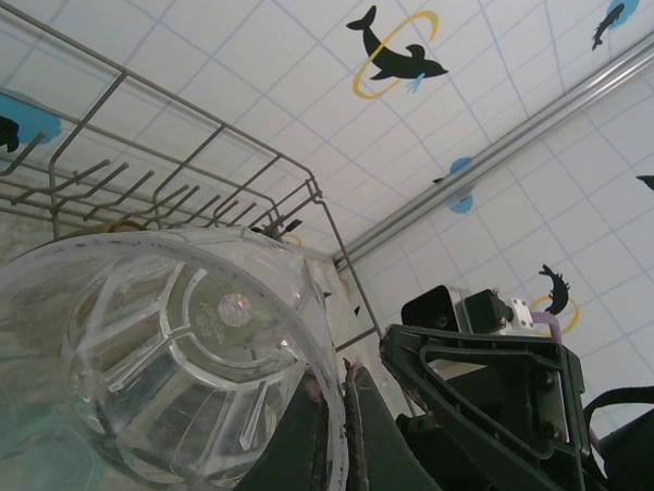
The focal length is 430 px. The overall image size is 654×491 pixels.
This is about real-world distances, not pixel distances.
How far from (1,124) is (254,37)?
0.259 meters

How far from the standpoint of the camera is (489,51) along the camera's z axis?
569mm

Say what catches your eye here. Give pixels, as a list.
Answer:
- clear cup [189,350]

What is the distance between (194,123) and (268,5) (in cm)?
15.7

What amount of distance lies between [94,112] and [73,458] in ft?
1.280

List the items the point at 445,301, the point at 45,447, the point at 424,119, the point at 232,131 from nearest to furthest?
the point at 45,447 < the point at 445,301 < the point at 232,131 < the point at 424,119

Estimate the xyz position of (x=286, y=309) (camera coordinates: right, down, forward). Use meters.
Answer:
(-0.008, 0.013, 0.085)

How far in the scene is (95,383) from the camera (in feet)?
0.465

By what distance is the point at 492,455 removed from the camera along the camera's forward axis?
0.137 m

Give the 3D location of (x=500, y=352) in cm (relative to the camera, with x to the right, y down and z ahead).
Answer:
(6.6, 4.1, 16.2)

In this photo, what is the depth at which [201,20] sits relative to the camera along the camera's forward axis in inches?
15.56

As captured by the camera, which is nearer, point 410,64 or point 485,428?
point 485,428

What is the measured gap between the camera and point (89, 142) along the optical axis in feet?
1.505

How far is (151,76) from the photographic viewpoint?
425 millimetres

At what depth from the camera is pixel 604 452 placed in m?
0.213

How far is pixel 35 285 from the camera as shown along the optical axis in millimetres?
101

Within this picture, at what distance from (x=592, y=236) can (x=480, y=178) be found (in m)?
0.212

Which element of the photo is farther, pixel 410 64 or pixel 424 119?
pixel 424 119
